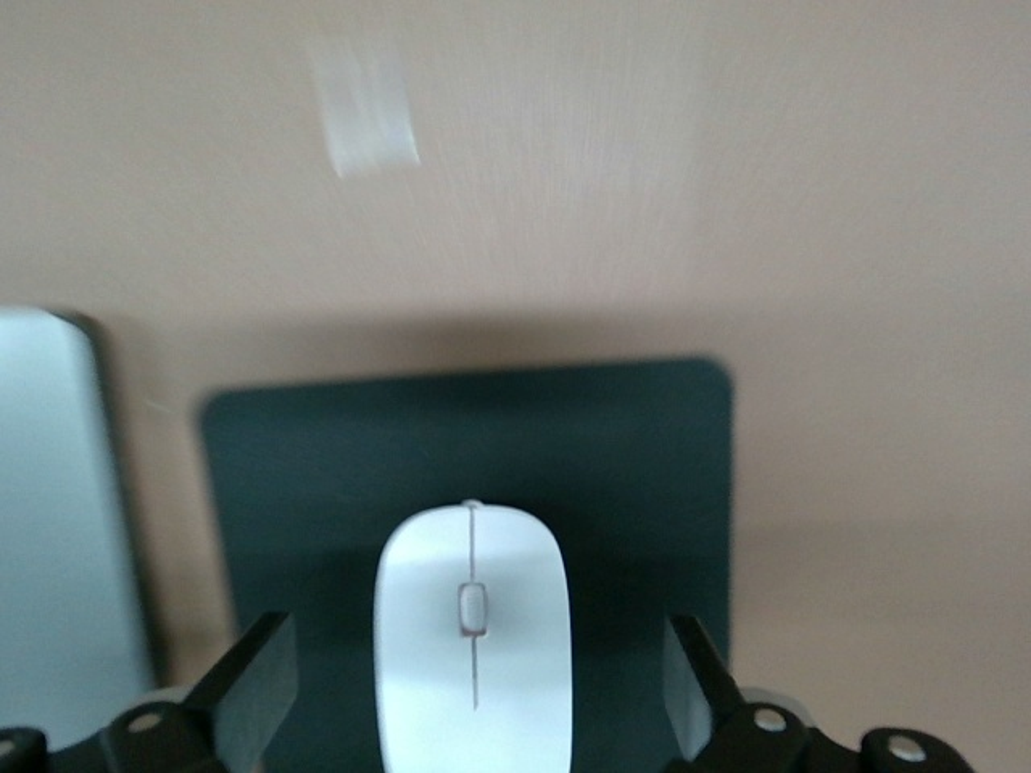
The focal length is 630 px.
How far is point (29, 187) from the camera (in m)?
0.171
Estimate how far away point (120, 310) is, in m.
0.178
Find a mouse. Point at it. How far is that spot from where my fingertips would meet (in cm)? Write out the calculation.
Where the fingertips would meet: at (481, 629), depth ≈ 16.4 cm
Mouse: at (471, 604), depth ≈ 18.0 cm
Forward = object depth − fingertip depth = 18.0 − 16.4 = 1.6 cm
Right of the fingertips ≈ -0.4 cm
Down from the fingertips ≈ -0.1 cm
Straight-line distance = √(forward² + right² + down²) = √(1.6² + (-0.4)² + (-0.1)²) = 1.7 cm
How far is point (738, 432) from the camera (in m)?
0.193
